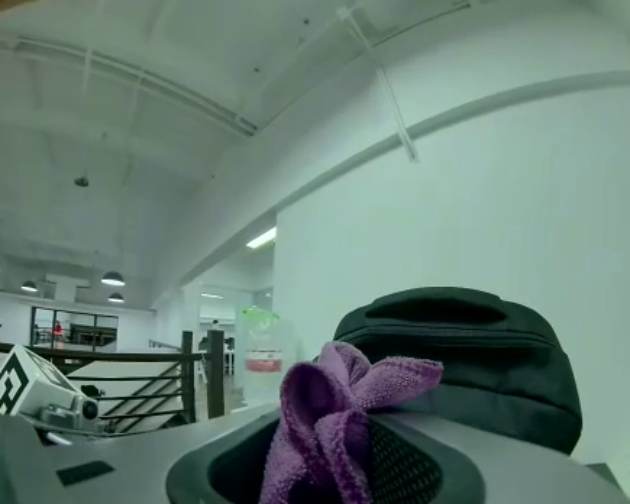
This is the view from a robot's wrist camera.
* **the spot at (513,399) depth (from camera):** 10.7 cm.
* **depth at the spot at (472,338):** 15.3 cm.
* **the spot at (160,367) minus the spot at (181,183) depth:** -63.9 cm.
